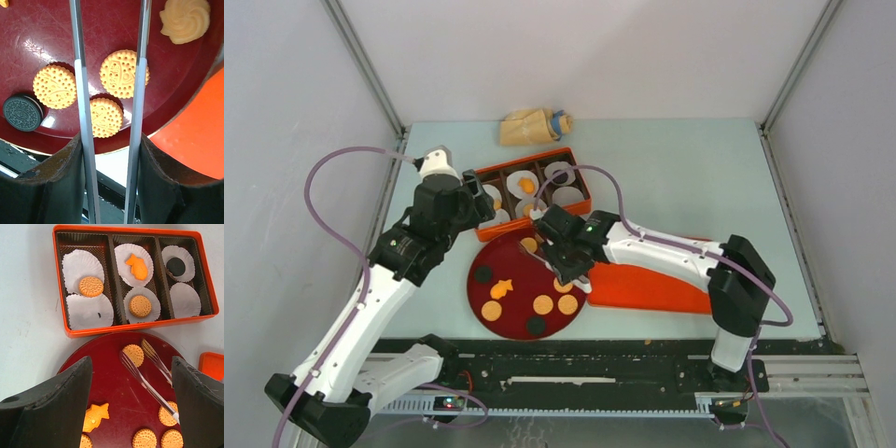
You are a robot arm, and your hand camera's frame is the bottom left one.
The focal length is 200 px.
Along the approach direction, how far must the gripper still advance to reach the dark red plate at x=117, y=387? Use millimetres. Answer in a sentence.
Counting only the direction the gripper points, the dark red plate at x=117, y=387 is ahead of the jaw tips by 91 mm.
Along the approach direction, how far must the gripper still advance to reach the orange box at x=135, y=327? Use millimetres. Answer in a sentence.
Counting only the direction the gripper points, the orange box at x=135, y=327 is ahead of the jaw tips by 175 mm.
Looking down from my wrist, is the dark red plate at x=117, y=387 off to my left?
Yes.
